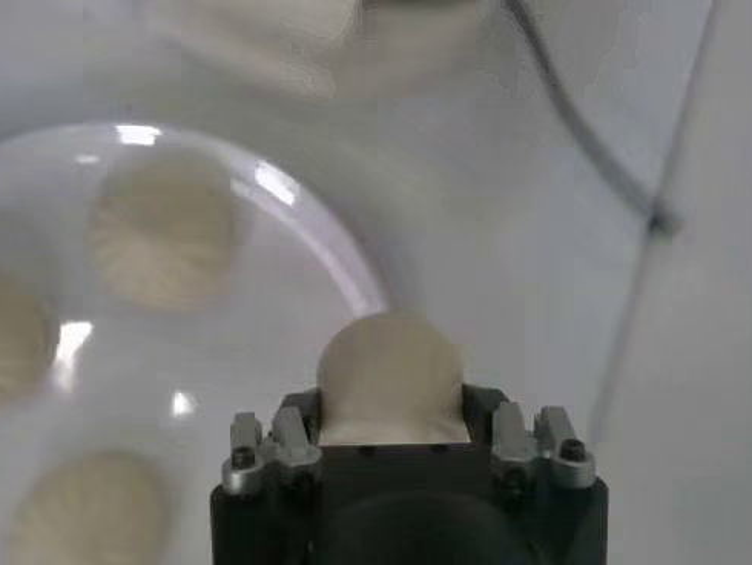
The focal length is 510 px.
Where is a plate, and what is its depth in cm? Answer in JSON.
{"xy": [324, 252], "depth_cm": 32.5}
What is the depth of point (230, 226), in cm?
31.5
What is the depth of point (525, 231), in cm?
38.3
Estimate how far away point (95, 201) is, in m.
0.293
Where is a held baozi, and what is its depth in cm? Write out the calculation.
Location: (389, 376)
Edge pixels: (316, 381), (462, 376)
Size in the image = sqrt((462 - 316)^2 + (381 - 376)^2) = 146 px
True size: about 6.6 cm
Distance from the camera = focal length * true size / size in the image = 510 * 6.6 / 146 = 23.1 cm
